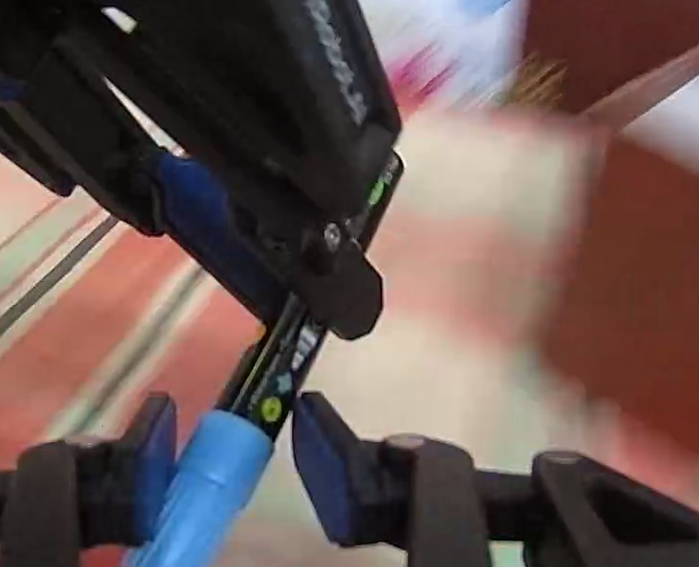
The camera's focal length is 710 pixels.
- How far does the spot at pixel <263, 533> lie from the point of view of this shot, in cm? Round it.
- 17 centimetres.
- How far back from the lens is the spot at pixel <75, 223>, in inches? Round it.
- 11 inches.
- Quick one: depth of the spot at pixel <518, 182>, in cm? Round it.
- 36 centimetres.
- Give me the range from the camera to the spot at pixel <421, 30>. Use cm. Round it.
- 46 centimetres.
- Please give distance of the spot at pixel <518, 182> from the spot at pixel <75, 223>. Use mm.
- 220 millimetres.
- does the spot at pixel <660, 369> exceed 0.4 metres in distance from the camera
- No.
